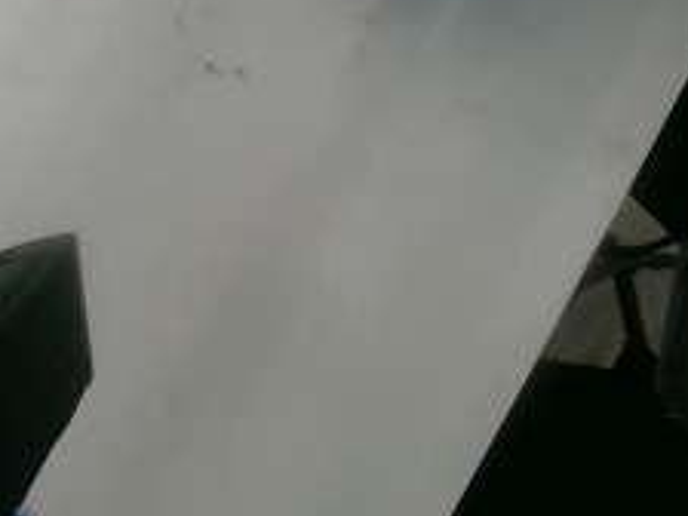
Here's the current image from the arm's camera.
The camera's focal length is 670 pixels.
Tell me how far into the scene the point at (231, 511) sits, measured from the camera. ~11.1 inches.
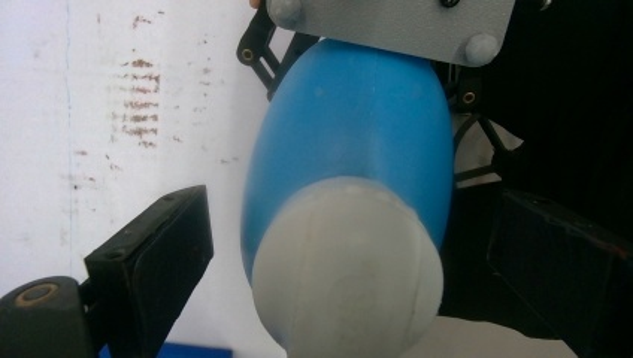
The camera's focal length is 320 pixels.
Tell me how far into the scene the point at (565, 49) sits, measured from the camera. ~13.9 inches.
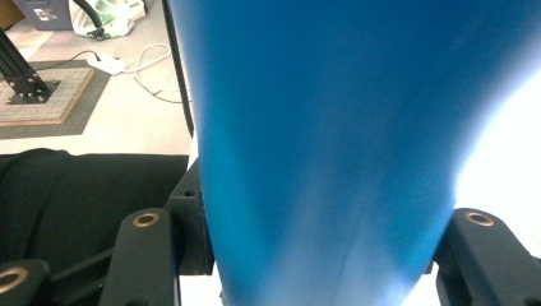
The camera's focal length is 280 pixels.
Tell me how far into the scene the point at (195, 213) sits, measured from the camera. ~3.1 inches.
